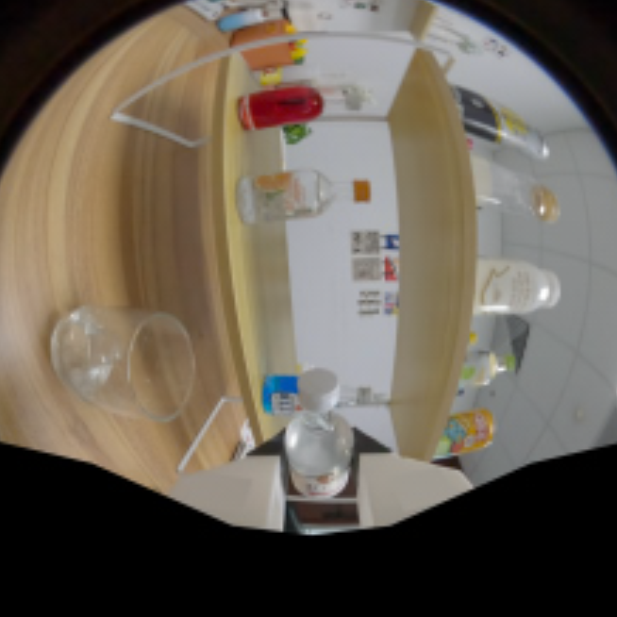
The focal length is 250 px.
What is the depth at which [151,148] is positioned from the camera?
221 mm

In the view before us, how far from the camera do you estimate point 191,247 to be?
35.6 cm

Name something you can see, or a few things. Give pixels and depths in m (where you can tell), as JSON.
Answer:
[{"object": "small orange carton", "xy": [474, 428], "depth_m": 0.209}, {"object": "small clear bottle", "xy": [318, 445]}, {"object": "wooden shelf board", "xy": [425, 250], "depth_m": 0.220}]

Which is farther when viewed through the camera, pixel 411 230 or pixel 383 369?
pixel 383 369

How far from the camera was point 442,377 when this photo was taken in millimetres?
181

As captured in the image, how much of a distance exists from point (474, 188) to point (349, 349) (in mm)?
2121

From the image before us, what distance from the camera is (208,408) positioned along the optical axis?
1.272 ft

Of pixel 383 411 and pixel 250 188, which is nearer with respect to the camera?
pixel 250 188

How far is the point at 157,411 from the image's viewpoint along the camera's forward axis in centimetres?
11.6

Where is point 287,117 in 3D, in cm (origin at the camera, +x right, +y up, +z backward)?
(-1.7, 15.1, -15.1)

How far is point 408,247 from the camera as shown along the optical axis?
0.279 metres

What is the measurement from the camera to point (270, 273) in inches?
10.16

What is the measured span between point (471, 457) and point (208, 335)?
10.392 feet

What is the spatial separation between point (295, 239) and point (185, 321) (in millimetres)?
1703

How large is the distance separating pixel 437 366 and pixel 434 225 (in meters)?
0.127

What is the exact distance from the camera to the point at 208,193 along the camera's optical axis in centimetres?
39.7

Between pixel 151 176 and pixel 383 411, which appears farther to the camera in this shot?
pixel 383 411

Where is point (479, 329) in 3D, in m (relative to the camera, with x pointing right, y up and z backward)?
(1.675, -0.201, -1.995)
